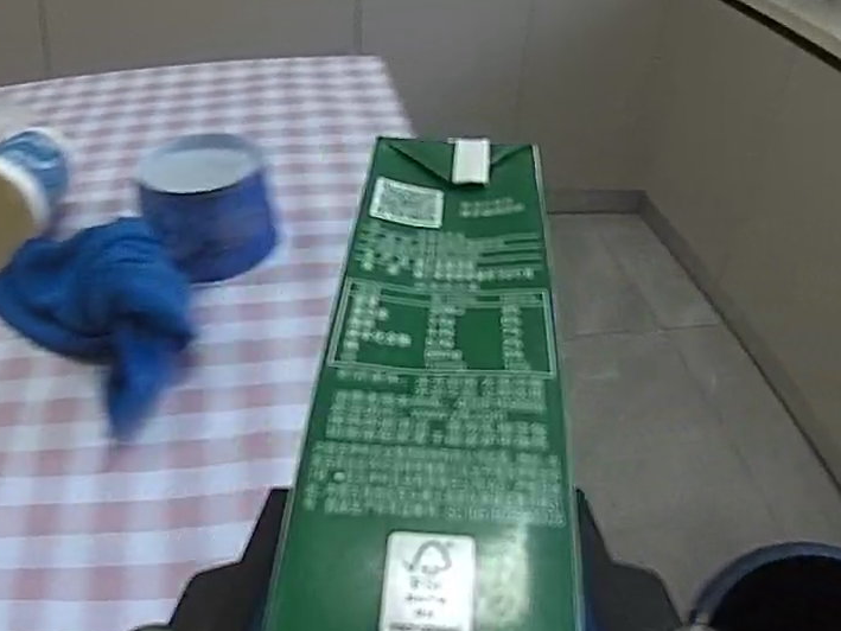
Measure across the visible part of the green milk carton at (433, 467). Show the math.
Real size ≈ 3.5 cm
Edge pixels: (300, 453), (573, 482)
Size in the image = √((573 − 300)² + (482 − 453)²) = 275 px
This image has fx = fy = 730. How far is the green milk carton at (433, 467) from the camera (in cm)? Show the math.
Distance = focal length × real size / size in the image = 730 × 3.5 / 275 = 9.3 cm
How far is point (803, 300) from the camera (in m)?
1.450
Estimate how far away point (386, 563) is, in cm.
8.0
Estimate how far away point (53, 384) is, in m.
0.298
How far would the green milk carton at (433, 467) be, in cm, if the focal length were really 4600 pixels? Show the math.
Distance = focal length × real size / size in the image = 4600 × 3.5 / 275 = 58.5 cm
